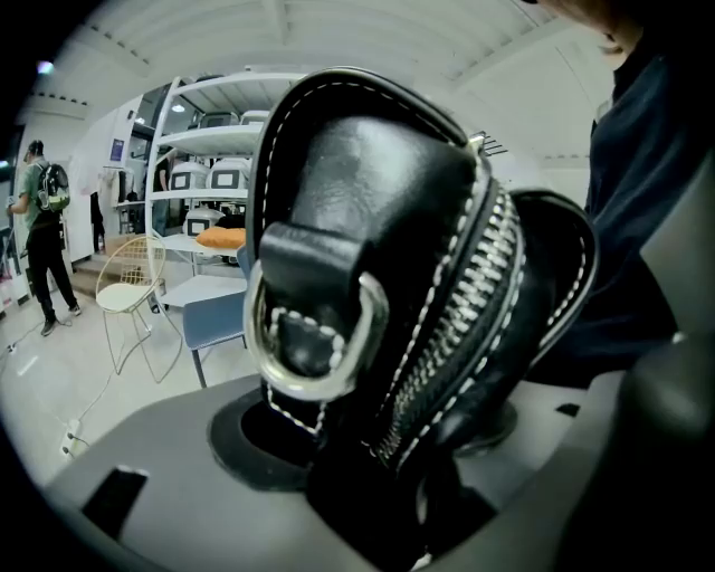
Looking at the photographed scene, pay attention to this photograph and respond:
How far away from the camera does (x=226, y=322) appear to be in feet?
2.284

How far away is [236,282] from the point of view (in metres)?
1.585

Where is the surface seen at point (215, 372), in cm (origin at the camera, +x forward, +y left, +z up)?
(80.9, 91.5, -55.5)

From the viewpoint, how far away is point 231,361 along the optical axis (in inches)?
36.06

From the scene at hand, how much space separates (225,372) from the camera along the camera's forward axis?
2.743 feet

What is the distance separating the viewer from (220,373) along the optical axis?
0.818 metres

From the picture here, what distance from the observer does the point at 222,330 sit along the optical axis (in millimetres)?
645

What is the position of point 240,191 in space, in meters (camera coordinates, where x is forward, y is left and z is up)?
(0.889, 0.775, 0.619)

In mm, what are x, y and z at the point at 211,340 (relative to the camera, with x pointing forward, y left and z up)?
(567, 629, -233)

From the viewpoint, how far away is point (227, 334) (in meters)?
0.631

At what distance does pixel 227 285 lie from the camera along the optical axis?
1486mm

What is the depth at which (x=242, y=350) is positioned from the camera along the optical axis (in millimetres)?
1020
